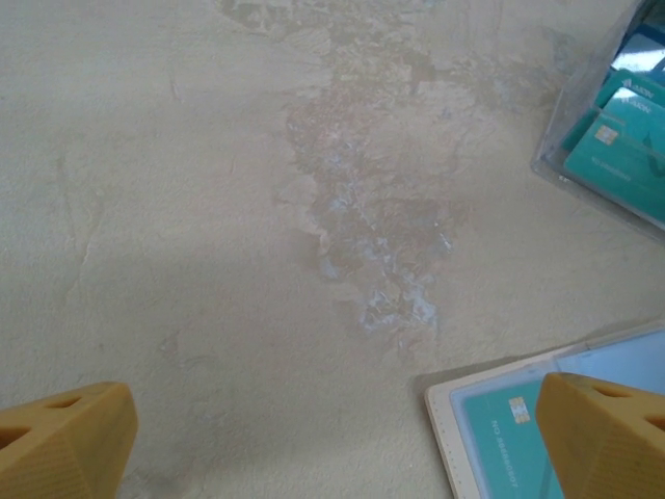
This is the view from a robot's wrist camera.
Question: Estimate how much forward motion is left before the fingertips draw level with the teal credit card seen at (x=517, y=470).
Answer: Approx. 4.7 centimetres.

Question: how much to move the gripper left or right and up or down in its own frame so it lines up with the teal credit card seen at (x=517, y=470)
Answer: 8.3 centimetres to the right; 9.4 centimetres down.

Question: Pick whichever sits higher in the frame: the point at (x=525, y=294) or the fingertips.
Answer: The point at (x=525, y=294).

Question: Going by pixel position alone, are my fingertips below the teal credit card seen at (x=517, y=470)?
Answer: No.

